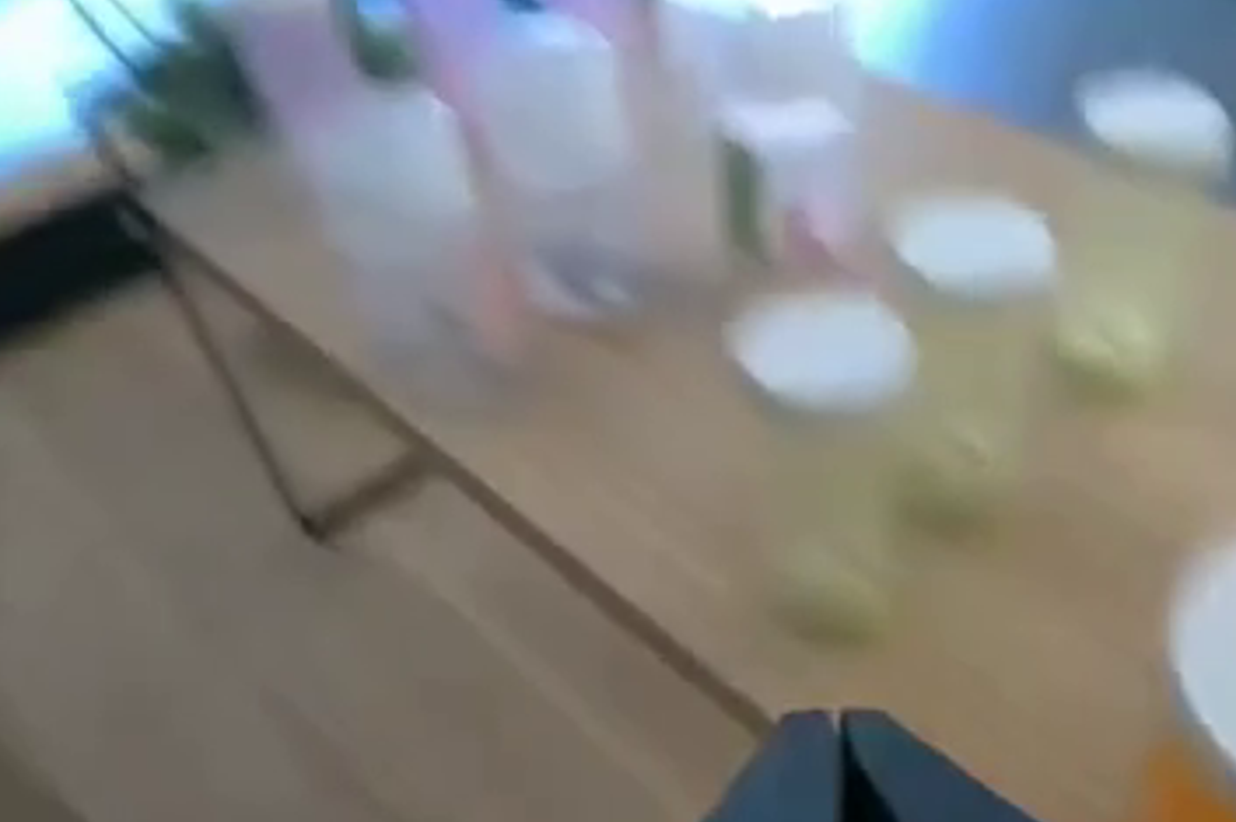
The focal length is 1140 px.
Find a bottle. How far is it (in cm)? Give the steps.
Position in the image: (1153, 120)
Edges: (1070, 224), (1202, 237)
Apparent size = sqrt((1202 - 1070)^2 + (237 - 224)^2) = 133 px
Physical size ≈ 2.8 cm
Depth = focal length * physical size / apparent size = 1140 * 2.8 / 133 = 24.0 cm
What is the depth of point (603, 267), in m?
0.274
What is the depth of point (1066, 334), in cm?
26.0
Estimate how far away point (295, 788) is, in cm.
36.8
